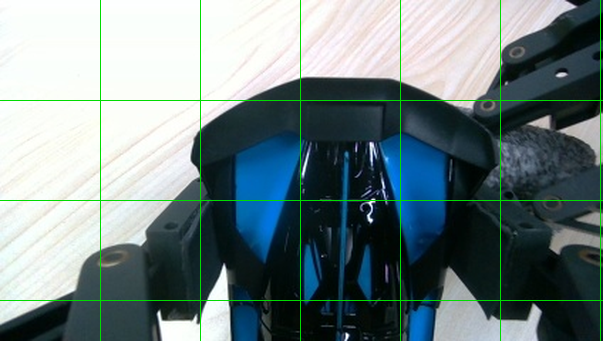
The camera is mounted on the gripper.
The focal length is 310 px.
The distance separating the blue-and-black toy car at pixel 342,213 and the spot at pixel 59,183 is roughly 217 millimetres.
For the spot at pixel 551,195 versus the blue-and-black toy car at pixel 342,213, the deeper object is the spot at pixel 551,195.
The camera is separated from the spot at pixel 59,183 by 205 millimetres.
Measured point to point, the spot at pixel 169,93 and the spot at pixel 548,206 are 241 millimetres apart.
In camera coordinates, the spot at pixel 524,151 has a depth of 109 millimetres.
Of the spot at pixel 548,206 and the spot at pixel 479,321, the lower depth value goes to the spot at pixel 548,206.
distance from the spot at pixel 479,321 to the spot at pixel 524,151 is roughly 137 millimetres
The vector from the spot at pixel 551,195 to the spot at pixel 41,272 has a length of 257 millimetres.
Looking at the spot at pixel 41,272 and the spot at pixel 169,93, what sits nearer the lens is the spot at pixel 41,272.
